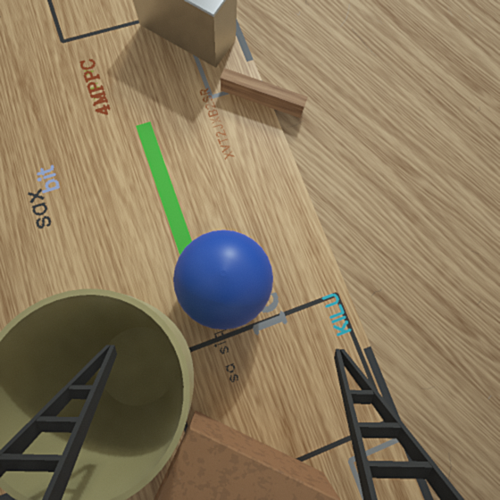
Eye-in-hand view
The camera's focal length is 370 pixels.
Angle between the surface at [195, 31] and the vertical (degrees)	0
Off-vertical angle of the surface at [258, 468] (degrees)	89
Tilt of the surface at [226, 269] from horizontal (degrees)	7
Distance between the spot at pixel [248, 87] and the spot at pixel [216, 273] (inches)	5.5
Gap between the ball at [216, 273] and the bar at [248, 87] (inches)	4.0
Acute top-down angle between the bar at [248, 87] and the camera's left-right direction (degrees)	19
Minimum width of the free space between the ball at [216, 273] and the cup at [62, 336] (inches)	0.4
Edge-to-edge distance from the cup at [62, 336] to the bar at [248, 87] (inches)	6.3
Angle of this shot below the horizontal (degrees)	79
